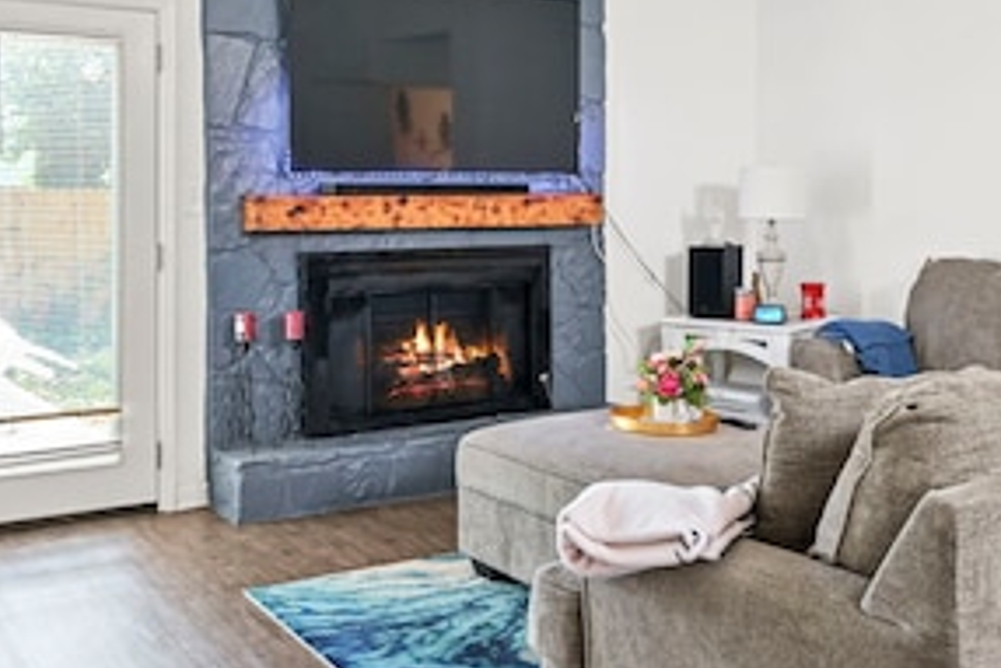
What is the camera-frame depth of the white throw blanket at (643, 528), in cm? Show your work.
Edges: (555, 526), (750, 526)
Real span parallel to the image plane ≈ 34.4 cm
Span in the image = 750 − 555 = 195 px
Focal length ≈ 1210 px
Depth = focal length × real span / span in the image = 1210 × 34.4 / 195 = 213.5 cm
